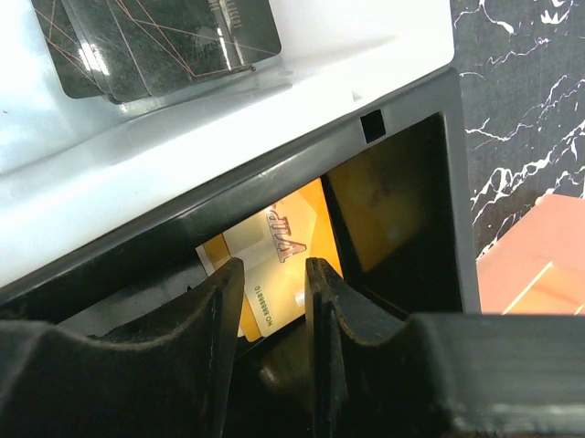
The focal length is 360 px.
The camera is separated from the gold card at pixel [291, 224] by seventeen centimetres.
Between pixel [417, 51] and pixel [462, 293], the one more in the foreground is pixel [417, 51].
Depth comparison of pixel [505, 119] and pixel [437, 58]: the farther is pixel [505, 119].
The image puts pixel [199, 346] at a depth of eight centimetres.
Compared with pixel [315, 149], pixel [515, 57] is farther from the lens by sixteen centimetres.
